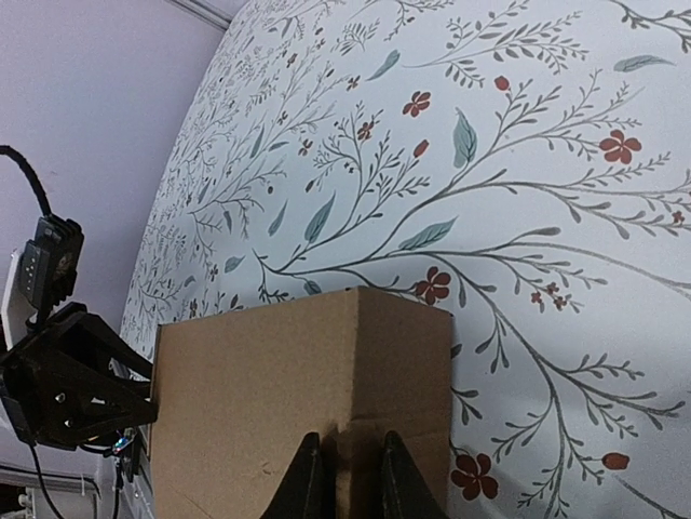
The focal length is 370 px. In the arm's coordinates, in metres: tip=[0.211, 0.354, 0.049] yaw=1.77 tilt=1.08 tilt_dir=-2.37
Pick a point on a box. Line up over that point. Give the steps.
Box: pixel (259, 389)
Going straight down, the gripper lands at: (351, 447)
Gap right in the picture ≈ -0.038 m
Gap up in the picture ≈ 0.018 m
Picture right, in the arm's axes = (cos(yaw), sin(yaw)) = (cos(1.77), sin(1.77)) = (-0.198, 0.980)
Picture up, in the arm's axes = (-sin(yaw), cos(yaw)) = (-0.980, -0.198)
Move = gap right * picture right + gap up * picture up = -0.038 * (-0.198, 0.980) + 0.018 * (-0.980, -0.198) = (-0.010, -0.041) m
Goal = tip + move = (0.211, 0.354) + (-0.010, -0.041) = (0.201, 0.313) m
Distance to move = sqrt((-0.010)^2 + (-0.041)^2) = 0.042 m
Lined up before moving (within 0.02 m)? 0.042 >= 0.02, so no
